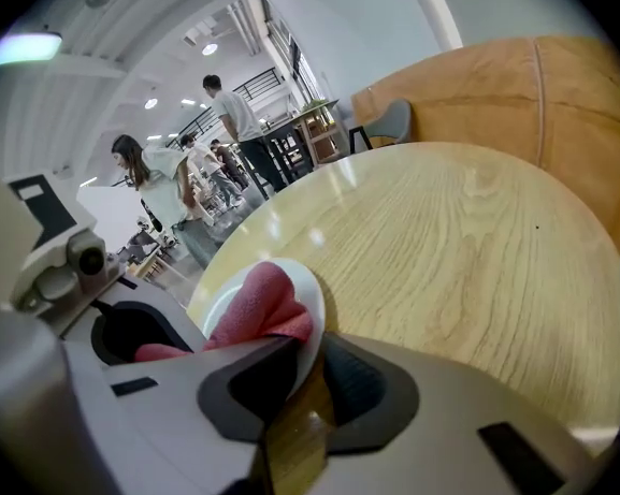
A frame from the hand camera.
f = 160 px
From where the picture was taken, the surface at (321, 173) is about 383 millimeters away.
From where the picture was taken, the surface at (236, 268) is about 230 millimeters away.
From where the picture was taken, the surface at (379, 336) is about 93 millimeters away.
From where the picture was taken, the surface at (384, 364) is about 61 millimeters away.
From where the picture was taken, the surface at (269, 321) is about 98 millimeters away.
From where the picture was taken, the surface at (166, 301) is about 96 millimeters away.
